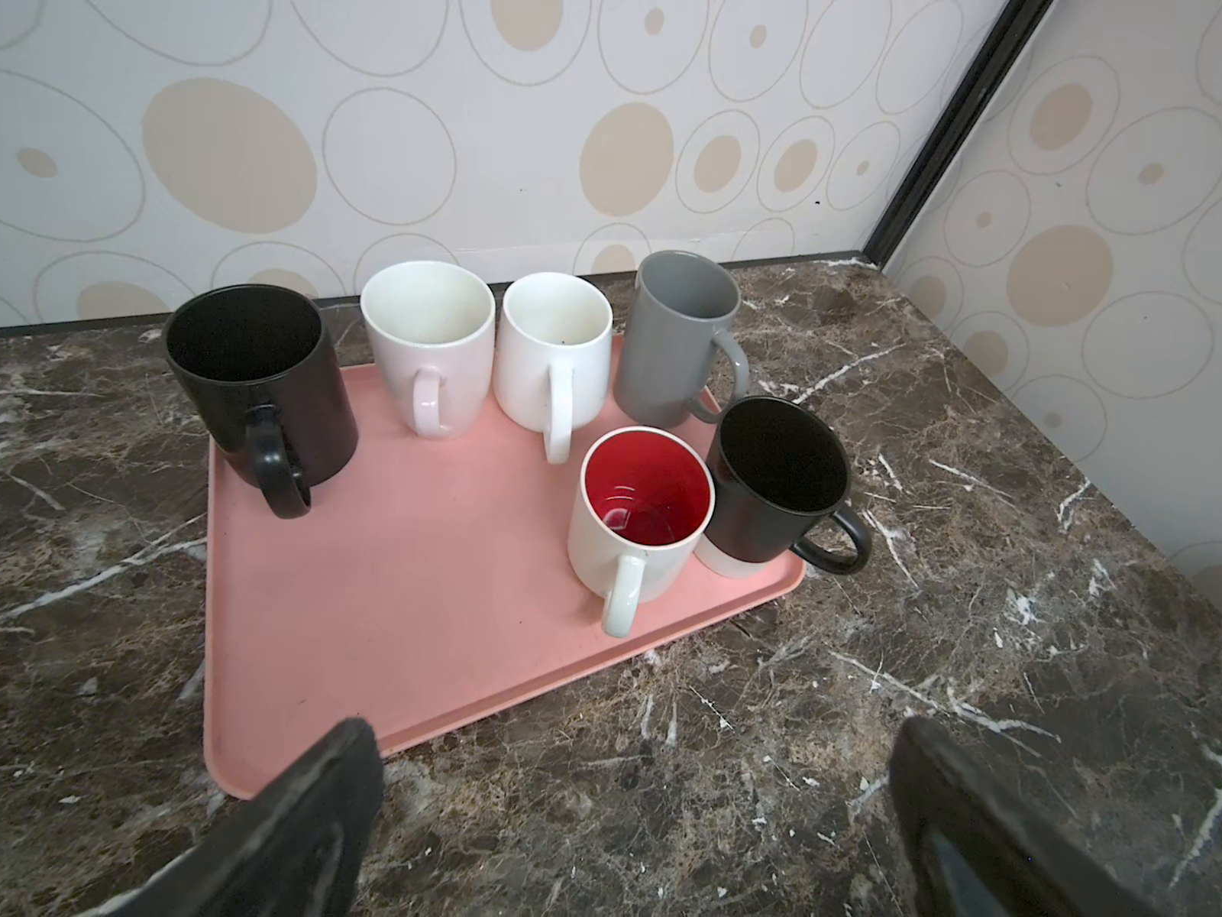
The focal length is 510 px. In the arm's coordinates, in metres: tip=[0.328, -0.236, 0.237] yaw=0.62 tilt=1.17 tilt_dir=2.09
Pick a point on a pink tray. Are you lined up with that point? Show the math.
Pink tray: at (381, 620)
Where the gripper would land if lowered straight down: (530, 859)
Error right in the picture ≈ -0.103 m
Error up in the picture ≈ 0.110 m
Picture right, in the arm's axes = (cos(yaw), sin(yaw)) = (cos(0.62), sin(0.62)) = (0.814, 0.581)
Picture up, in the arm's axes = (-sin(yaw), cos(yaw)) = (-0.581, 0.814)
Move = error right × picture right + error up × picture up = -0.103 × (0.814, 0.581) + 0.110 × (-0.581, 0.814) = (-0.148, 0.030) m
Goal = tip + move = (0.328, -0.236) + (-0.148, 0.030) = (0.180, -0.206) m
Length of the move = √((-0.148)² + 0.030²) = 0.151 m
Lined up (within 0.02 m)? 0.151 ≥ 0.02, so no
